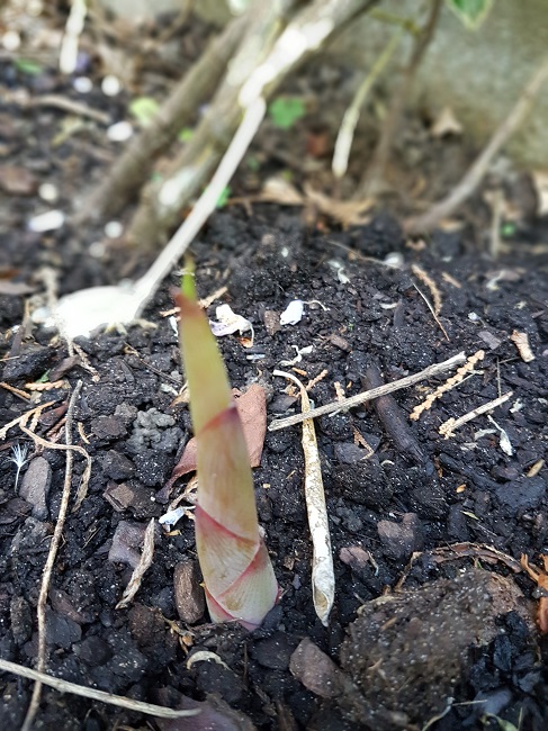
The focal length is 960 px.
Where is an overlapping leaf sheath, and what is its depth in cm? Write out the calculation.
Location: (223, 484)
Edges: (189, 274), (246, 625)
Span in the image = sqrt((246 - 189)^2 + (625 - 274)^2) = 356 px
Physical span: about 10.9 cm
Depth = focal length * physical span / span in the image = 960 * 10.9 / 356 = 29.4 cm
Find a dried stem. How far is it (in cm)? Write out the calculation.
Location: (163, 127)
Edges: (80, 222), (246, 15)
Span in the image = sqrt((246 - 80)^2 + (222 - 15)^2) = 265 px
Physical span: about 15.6 cm
Depth = focal length * physical span / span in the image = 960 * 15.6 / 265 = 56.5 cm
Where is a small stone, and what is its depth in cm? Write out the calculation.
Location: (188, 592)
Edges: (185, 561), (192, 623)
Span in the image = sqrt((192 - 185)^2 + (623 - 561)^2) = 62 px
Physical span: about 2.2 cm
Depth = focal length * physical span / span in the image = 960 * 2.2 / 62 = 34.1 cm
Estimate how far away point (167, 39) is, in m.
0.666
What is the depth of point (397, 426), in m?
0.372
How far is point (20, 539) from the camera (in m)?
0.346
